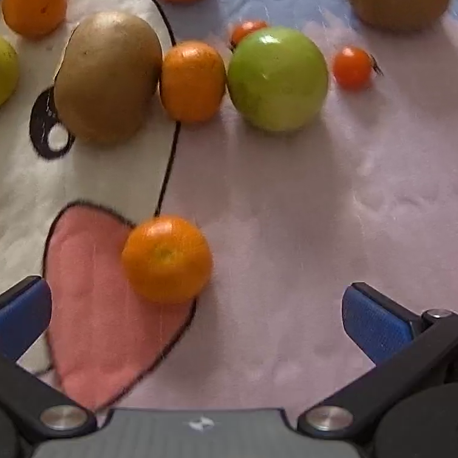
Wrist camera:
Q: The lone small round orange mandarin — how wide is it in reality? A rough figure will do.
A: 0.04 m
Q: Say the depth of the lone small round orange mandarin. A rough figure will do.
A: 0.18 m
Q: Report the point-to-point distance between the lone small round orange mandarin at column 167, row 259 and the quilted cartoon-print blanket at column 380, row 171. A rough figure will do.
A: 0.11 m
